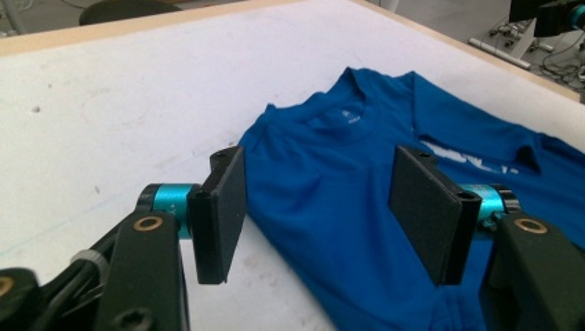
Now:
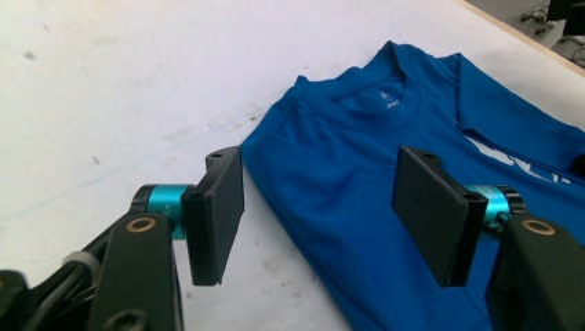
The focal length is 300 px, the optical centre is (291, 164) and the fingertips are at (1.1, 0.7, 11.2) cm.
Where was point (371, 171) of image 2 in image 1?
[336, 178]
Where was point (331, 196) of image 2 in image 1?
[300, 200]
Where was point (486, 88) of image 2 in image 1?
[438, 99]
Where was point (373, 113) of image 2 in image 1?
[336, 129]
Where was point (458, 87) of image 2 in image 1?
[413, 100]
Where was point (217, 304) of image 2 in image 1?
[205, 296]
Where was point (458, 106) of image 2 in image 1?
[414, 116]
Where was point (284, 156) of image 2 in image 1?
[258, 171]
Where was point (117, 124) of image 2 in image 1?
[114, 158]
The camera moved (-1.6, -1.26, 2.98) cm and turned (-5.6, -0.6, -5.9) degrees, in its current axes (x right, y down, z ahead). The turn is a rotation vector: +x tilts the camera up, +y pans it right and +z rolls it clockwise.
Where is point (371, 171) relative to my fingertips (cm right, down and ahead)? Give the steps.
Same point in image 1: (336, 178)
Lens distortion: small
With the camera's turn undone = (336, 178) rotated by (5.6, 0.6, 5.9) degrees = (339, 153)
Parallax in x = 339 - 371 = -32 px
Pixels from centre = 339 - 291 = 48 px
Depth = (focal length * move right - pixels from centre * move ahead) / parallax = (300 * (-1.6) - 48 * 2.98) / (-32) = (-480 - 143.04) / (-32) = -623.04 / (-32) = 19.5 cm
Right of the camera = (x - centre x) * depth / focal length = (371 - 291) * 19.5 / 300 = 5.2 cm
Down from the camera = (y - centre y) * depth / focal length = (171 - 164) * 19.5 / 300 = 0.5 cm
From the fingertips = (right, down, depth) - fingertips = (5.2, 0.5, 19.5) - (1.1, 0.7, 11.2) = (4.1, -0.2, 8.3) cm
Between the fingers? no
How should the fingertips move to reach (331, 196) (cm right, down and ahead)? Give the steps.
Same point in image 1: (300, 200)
Lens distortion: small
With the camera's turn undone = (300, 200) rotated by (5.6, 0.6, 5.9) degrees = (301, 171)
Parallax in x = 301 - 331 = -30 px
Pixels from centre = 301 - 291 = 10 px
Depth = (focal length * move right - pixels from centre * move ahead) / parallax = (300 * (-1.6) - 10 * 2.98) / (-30) = (-480 - 29.8) / (-30) = -509.8 / (-30) = 17.0 cm
Right of the camera = (x - centre x) * depth / focal length = (331 - 291) * 17.0 / 300 = 2.3 cm
Down from the camera = (y - centre y) * depth / focal length = (196 - 164) * 17.0 / 300 = 1.8 cm
From the fingertips = (right, down, depth) - fingertips = (2.3, 1.8, 17.0) - (1.1, 0.7, 11.2) = (1.2, 1.1, 5.8) cm
Between the fingers? no
